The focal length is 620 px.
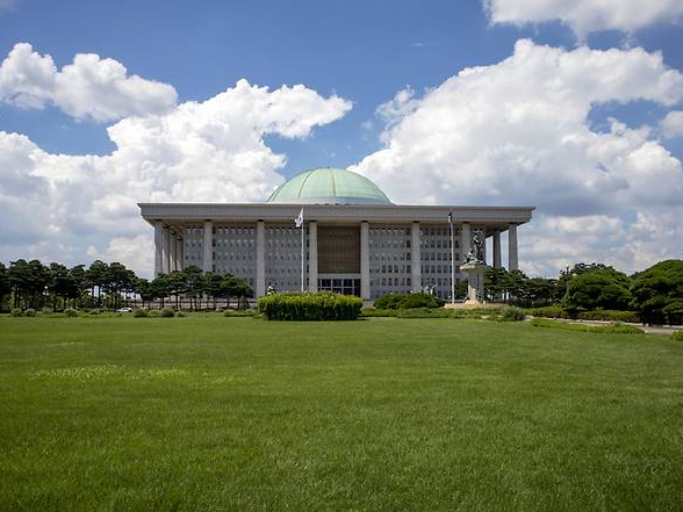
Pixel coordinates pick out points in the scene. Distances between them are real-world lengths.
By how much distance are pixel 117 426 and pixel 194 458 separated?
2.27m

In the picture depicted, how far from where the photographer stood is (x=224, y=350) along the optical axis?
22.7 metres

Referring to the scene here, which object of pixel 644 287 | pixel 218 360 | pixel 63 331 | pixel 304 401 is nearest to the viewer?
pixel 304 401

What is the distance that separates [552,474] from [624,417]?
13.1 feet

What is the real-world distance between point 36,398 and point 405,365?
10.00m

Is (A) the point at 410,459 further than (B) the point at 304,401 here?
No

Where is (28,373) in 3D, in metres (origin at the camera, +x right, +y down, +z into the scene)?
(-8.03, 3.01, 15.74)

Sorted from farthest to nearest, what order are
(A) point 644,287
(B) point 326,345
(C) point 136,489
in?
(A) point 644,287 > (B) point 326,345 > (C) point 136,489

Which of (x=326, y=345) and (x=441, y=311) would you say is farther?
(x=441, y=311)

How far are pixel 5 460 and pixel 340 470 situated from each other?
4306 millimetres

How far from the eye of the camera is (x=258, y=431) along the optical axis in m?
9.58

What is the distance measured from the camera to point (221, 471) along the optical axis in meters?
7.60

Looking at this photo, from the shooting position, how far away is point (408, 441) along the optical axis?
9.08 metres

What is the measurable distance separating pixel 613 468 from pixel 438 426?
2.73m

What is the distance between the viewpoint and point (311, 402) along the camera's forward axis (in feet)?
39.0

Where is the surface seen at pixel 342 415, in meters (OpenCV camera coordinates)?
(0.01, 2.77, 10.80)

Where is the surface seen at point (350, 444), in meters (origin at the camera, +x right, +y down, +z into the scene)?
(0.12, 2.71, 8.93)

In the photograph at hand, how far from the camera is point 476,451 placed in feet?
28.5

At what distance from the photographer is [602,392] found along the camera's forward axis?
534 inches

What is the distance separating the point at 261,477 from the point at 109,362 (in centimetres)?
1234

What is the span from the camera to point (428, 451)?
28.2 ft

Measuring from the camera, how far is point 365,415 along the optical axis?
10.8 m

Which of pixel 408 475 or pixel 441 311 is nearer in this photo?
pixel 408 475
